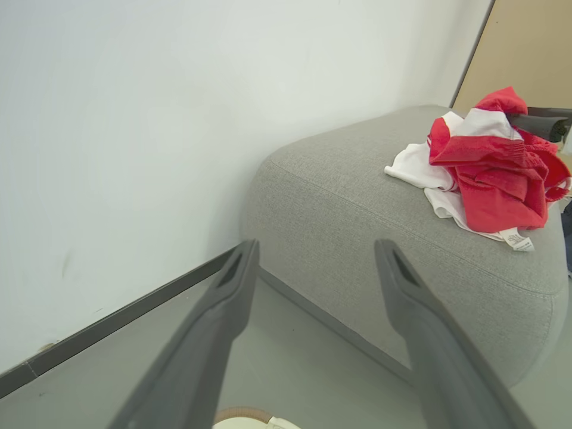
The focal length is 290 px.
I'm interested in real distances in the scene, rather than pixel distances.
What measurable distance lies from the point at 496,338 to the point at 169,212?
21.92 inches

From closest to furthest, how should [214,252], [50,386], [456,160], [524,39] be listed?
1. [456,160]
2. [50,386]
3. [214,252]
4. [524,39]

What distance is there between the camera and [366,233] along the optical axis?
43.4 cm

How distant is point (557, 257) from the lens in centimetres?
36.0

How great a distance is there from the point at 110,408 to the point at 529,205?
69.7 cm

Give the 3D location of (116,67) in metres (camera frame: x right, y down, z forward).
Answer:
(-0.214, -0.187, 0.386)

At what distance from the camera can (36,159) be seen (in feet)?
1.239

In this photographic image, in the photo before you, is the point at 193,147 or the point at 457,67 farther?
the point at 457,67

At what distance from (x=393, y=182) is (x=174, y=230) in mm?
419

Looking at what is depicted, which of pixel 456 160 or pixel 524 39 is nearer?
pixel 456 160

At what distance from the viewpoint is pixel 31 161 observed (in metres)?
0.374

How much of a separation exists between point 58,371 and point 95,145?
1.281 feet

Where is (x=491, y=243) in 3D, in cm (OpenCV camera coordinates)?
(28.0, 4.0, 36.7)

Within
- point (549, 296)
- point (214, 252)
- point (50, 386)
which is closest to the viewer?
point (549, 296)

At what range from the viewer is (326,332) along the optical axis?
0.636 m

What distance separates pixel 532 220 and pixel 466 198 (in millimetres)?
91

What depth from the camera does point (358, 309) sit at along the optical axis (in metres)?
0.479

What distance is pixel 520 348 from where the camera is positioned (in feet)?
1.127

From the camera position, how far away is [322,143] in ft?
1.915

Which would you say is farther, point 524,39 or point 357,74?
point 524,39

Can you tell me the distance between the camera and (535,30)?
1.216 m

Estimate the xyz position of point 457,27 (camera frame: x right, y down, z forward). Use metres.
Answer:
(0.755, -0.834, 1.169)

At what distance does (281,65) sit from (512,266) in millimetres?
529
